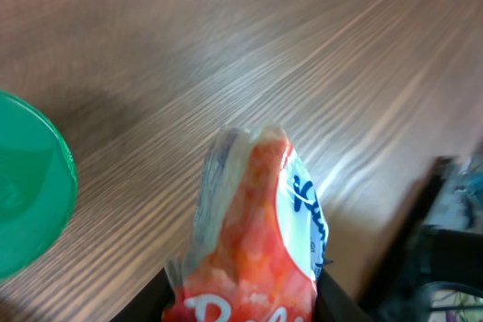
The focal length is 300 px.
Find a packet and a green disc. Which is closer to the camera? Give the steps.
Packet: pixel (244, 275), depth ≈ 6.7 cm
Green disc: pixel (13, 178), depth ≈ 9.6 cm
Comparison: 6.7 < 9.6
Answer: packet
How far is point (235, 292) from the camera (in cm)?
6.6
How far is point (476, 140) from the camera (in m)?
0.483
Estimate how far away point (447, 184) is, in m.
0.370
